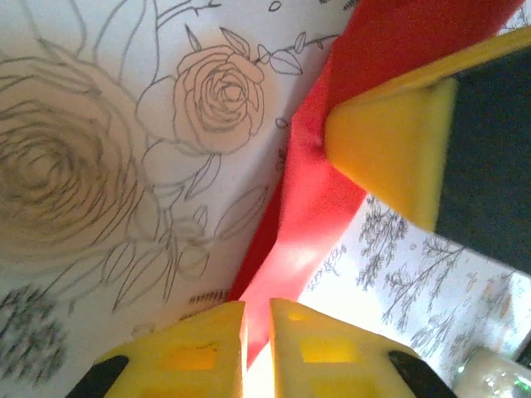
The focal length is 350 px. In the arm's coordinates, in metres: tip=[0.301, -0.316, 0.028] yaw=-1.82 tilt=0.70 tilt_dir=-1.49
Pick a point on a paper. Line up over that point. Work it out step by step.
Paper: at (132, 103)
Going straight down, the gripper lands at: (237, 300)
Error right in the picture: about -0.026 m
Error up in the picture: about 0.056 m
Picture right, in the arm's axes = (cos(yaw), sin(yaw)) = (cos(-1.82), sin(-1.82)) = (-0.247, -0.969)
Picture up, in the arm's axes = (-sin(yaw), cos(yaw)) = (0.969, -0.247)
Move = error right * picture right + error up * picture up = -0.026 * (-0.247, -0.969) + 0.056 * (0.969, -0.247) = (0.061, 0.011) m
Target = tip + move = (0.301, -0.316) + (0.061, 0.011) = (0.362, -0.305) m
Distance to move = sqrt(0.061^2 + 0.011^2) = 0.062 m
Lined up before the move (within 0.02 m)? 0.062 >= 0.02, so no
